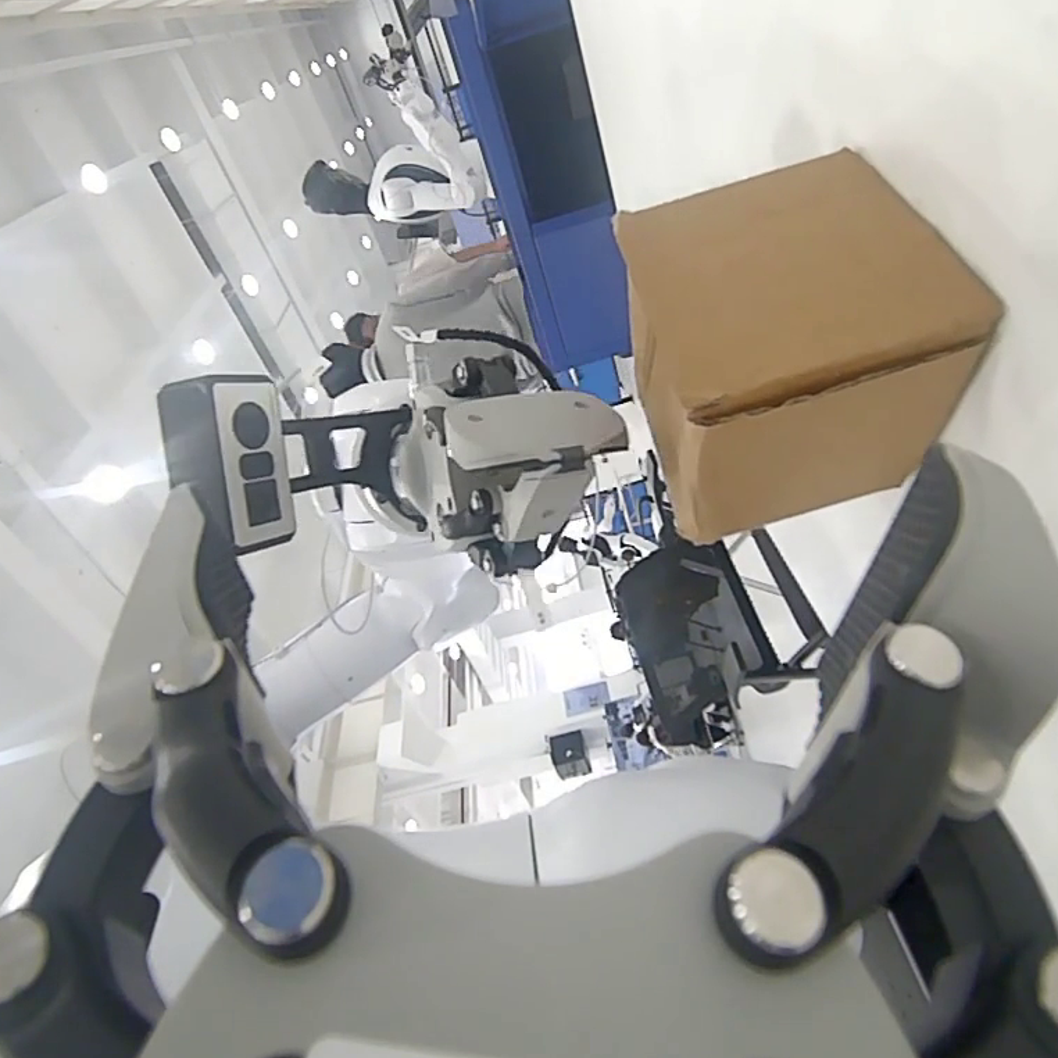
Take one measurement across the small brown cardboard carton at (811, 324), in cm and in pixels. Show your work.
Real size ≈ 10.5 cm
Edge pixels: (767, 174), (863, 496)
Apparent size = √((863 − 767)² + (496 − 174)²) = 336 px
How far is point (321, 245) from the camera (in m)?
6.866
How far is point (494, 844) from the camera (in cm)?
48.1
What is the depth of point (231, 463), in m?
0.243
